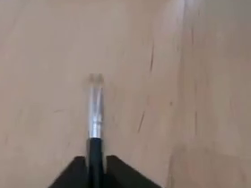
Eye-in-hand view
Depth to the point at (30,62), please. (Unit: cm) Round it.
Roughly 13 centimetres from the viewpoint.
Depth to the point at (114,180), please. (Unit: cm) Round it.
Roughly 9 centimetres from the viewpoint.
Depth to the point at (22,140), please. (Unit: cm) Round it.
Roughly 11 centimetres from the viewpoint.
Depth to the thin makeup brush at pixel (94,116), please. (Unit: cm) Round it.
Roughly 12 centimetres from the viewpoint.
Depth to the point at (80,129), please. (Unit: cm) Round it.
Roughly 11 centimetres from the viewpoint.
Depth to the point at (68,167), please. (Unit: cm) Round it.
Roughly 9 centimetres from the viewpoint.
